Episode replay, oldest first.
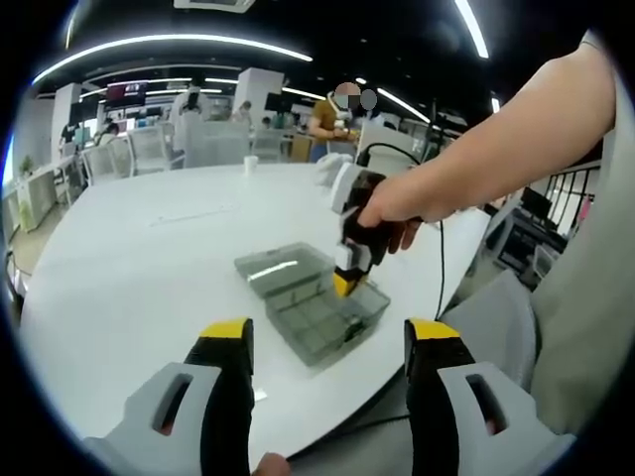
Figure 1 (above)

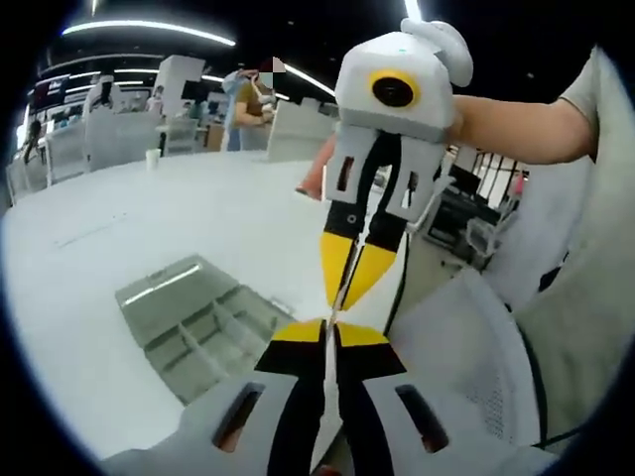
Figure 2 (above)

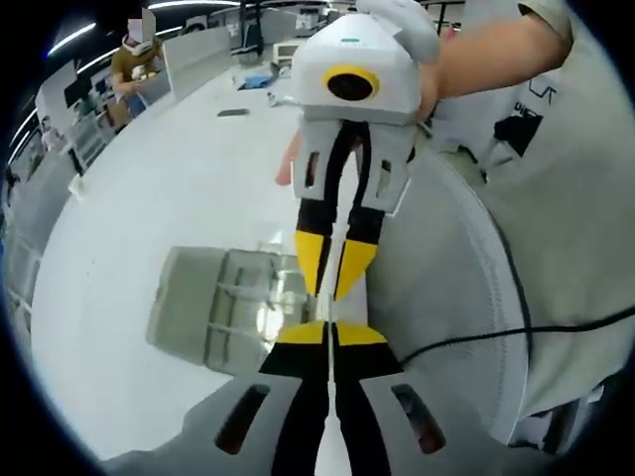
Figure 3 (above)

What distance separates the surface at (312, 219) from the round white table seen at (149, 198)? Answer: Around 18.3 inches
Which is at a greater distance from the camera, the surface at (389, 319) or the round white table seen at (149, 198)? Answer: The round white table seen at (149, 198)
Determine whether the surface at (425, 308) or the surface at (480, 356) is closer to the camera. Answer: The surface at (480, 356)
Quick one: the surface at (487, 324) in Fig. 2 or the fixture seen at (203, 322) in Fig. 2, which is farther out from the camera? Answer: The fixture seen at (203, 322) in Fig. 2
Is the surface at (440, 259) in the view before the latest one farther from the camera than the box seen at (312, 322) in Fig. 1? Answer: Yes
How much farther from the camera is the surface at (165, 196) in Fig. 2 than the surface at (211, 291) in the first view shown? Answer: 6.2 inches
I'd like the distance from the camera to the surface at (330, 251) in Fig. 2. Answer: Around 5.2 inches
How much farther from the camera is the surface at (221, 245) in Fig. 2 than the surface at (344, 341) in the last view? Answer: 11.6 inches
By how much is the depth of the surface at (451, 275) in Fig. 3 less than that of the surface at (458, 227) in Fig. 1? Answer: 26.2 inches
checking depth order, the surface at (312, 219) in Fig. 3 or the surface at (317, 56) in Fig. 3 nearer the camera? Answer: The surface at (317, 56) in Fig. 3
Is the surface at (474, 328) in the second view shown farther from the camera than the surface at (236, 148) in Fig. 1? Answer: No
